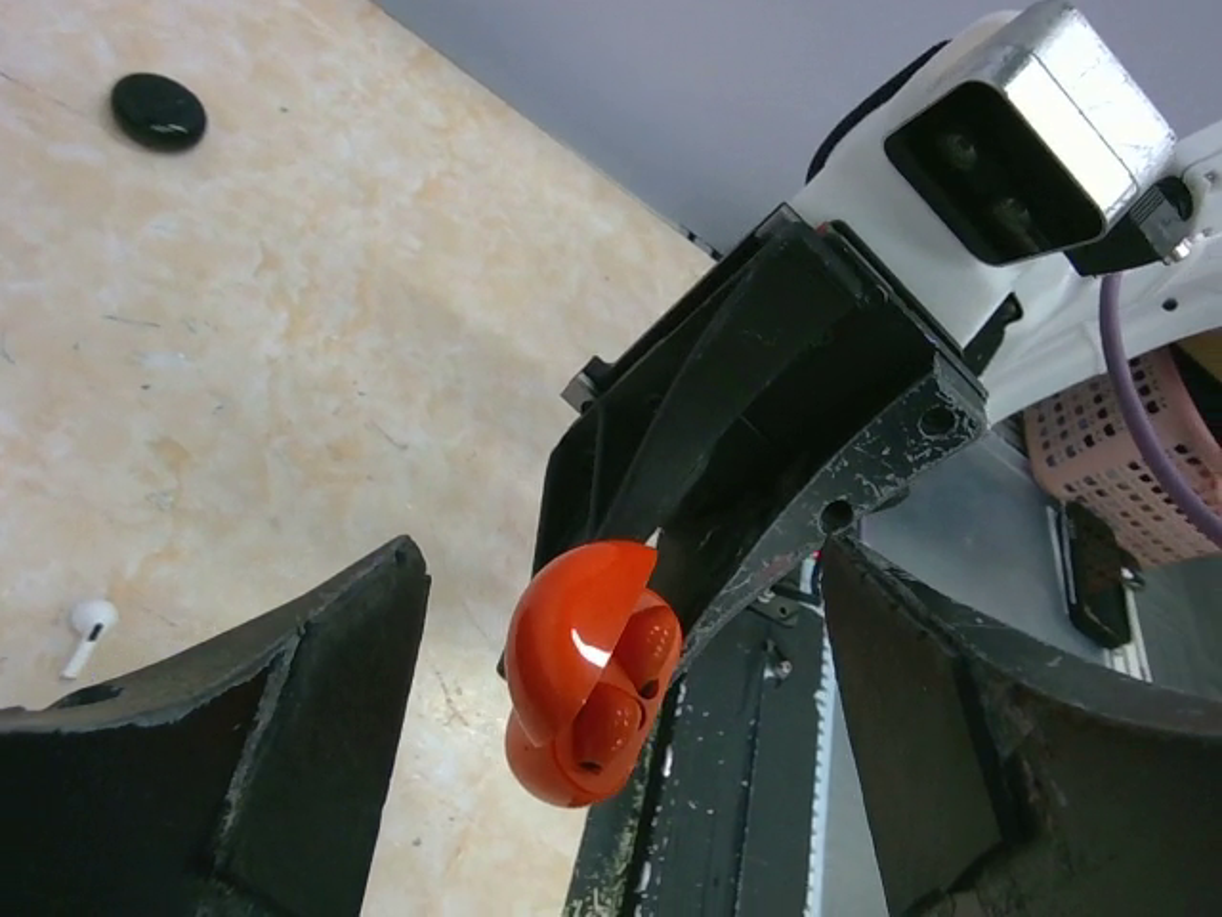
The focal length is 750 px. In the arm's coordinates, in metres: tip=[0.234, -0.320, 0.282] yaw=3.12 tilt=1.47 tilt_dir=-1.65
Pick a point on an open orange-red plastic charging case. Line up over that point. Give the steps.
Open orange-red plastic charging case: at (573, 660)
Where the gripper would land: (625, 555)
Error right in the picture ≈ -0.012 m
Error up in the picture ≈ -0.023 m
Picture right, in the arm's axes = (cos(yaw), sin(yaw)) = (cos(3.12), sin(3.12)) = (-1.000, 0.022)
Picture up, in the arm's axes = (-sin(yaw), cos(yaw)) = (-0.022, -1.000)
Move = error right × picture right + error up × picture up = -0.012 × (-1.000, 0.022) + (-0.023) × (-0.022, -1.000) = (0.013, 0.023) m
Goal = tip + move = (0.234, -0.320) + (0.013, 0.023) = (0.247, -0.297) m
Length of the move = √(0.013² + 0.023²) = 0.026 m
Lined up to begin with (within 0.02 m)? 0.026 ≥ 0.02, so no
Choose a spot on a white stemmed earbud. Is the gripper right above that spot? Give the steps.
White stemmed earbud: at (86, 627)
Where the gripper would land: (625, 555)
Error right in the picture ≈ -0.119 m
Error up in the picture ≈ 0.043 m (as if seen from straight overhead; perspective puts the point's pixel below the landing spot)
Picture right, in the arm's axes = (cos(yaw), sin(yaw)) = (cos(3.12), sin(3.12)) = (-1.000, 0.022)
Picture up, in the arm's axes = (-sin(yaw), cos(yaw)) = (-0.022, -1.000)
Move = error right × picture right + error up × picture up = -0.119 × (-1.000, 0.022) + 0.043 × (-0.022, -1.000) = (0.118, -0.046) m
Goal = tip + move = (0.234, -0.320) + (0.118, -0.046) = (0.352, -0.366) m
Length of the move = √(0.118² + (-0.046)²) = 0.127 m
Lined up (within 0.02 m)? 0.127 ≥ 0.02, so no
